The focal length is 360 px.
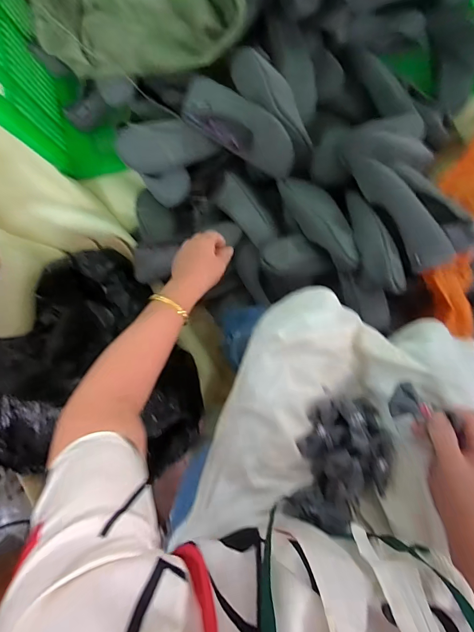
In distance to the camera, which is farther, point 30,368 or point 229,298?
point 229,298

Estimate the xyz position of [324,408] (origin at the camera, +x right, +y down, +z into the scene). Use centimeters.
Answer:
(10.8, 11.4, 43.8)

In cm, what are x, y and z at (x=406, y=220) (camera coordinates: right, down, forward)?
(29.7, -16.6, 62.1)

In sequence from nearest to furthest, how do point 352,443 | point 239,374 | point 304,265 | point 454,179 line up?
point 352,443
point 239,374
point 304,265
point 454,179

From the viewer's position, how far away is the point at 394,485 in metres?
0.45

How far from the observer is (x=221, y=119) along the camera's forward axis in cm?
67.3

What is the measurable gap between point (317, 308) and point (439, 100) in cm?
72.8

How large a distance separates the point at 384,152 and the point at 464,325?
0.36 metres

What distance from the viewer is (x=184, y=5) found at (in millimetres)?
645

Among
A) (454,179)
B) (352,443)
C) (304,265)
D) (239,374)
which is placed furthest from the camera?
(454,179)

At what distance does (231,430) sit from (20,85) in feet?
2.45

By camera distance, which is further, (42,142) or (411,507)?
(42,142)

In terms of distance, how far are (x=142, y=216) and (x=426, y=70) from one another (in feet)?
2.46

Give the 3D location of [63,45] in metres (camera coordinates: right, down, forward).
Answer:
(-0.331, -0.516, 0.679)

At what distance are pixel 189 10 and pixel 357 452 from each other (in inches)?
31.02

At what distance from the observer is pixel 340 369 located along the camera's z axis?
1.480ft

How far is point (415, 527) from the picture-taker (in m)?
0.43

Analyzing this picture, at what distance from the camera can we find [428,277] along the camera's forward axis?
0.67 meters

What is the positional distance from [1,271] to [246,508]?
61.0 cm

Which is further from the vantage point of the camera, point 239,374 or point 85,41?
point 85,41

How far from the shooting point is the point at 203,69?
683 millimetres

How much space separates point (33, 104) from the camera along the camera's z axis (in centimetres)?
71.5

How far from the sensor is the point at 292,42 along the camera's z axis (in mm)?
719
